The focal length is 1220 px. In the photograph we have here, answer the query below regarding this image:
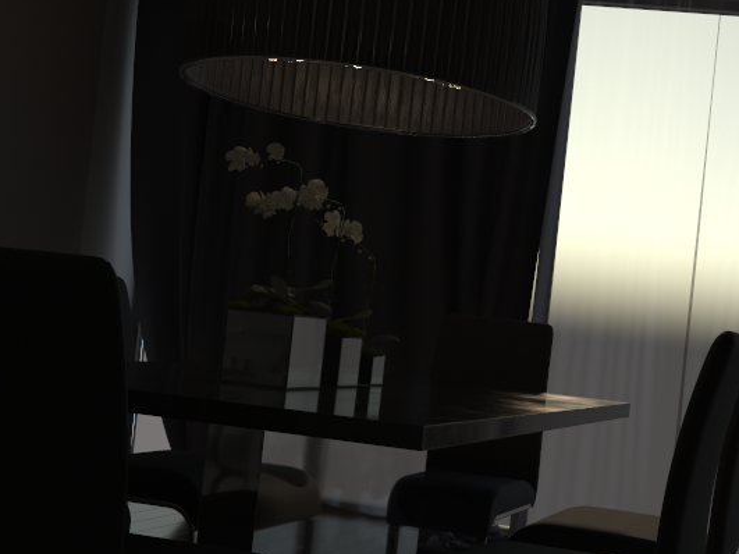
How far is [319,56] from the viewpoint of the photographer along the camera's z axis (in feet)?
8.22

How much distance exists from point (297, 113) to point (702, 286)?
2.60 meters

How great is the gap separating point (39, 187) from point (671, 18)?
2.75 meters

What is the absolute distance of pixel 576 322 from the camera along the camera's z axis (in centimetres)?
543

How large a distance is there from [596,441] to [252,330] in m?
3.12

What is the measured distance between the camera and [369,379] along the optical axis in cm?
297

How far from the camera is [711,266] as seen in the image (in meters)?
5.23

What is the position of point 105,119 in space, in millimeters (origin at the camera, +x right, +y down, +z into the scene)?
(-1135, -690, 5771)

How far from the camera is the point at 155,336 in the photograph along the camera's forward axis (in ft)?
19.3

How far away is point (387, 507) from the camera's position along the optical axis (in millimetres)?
3037

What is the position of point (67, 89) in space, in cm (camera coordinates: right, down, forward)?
(-123, -77, 549)

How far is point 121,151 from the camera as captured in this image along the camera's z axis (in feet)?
19.4

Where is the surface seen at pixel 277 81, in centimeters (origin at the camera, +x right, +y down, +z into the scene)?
(-19, -43, 282)

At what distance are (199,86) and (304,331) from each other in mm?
749

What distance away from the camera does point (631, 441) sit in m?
5.26

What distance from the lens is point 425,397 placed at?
8.90 feet

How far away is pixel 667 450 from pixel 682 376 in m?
0.33

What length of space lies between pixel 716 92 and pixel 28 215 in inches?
115

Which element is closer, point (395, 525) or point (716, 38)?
point (395, 525)

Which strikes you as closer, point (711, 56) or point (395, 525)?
point (395, 525)
